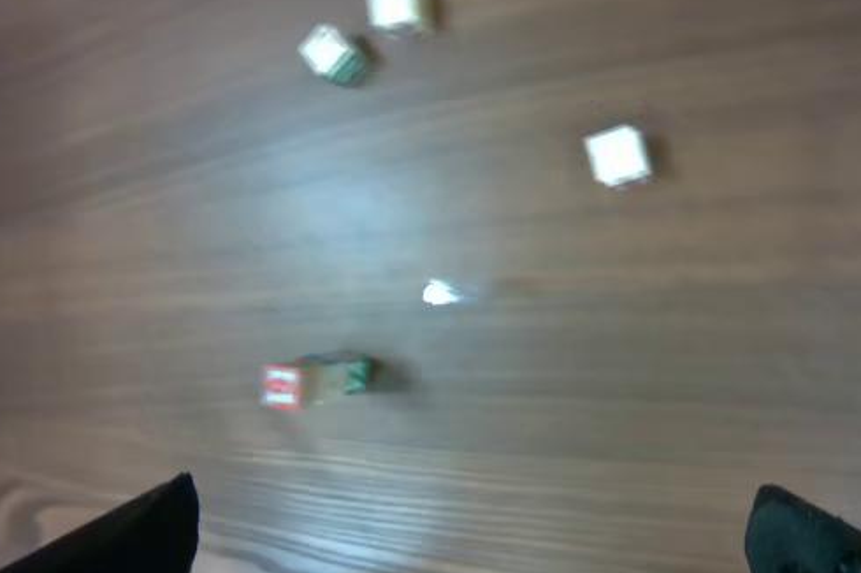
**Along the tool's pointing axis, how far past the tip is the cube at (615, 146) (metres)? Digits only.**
0.314

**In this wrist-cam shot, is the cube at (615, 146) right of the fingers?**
Yep

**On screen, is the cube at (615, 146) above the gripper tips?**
Yep

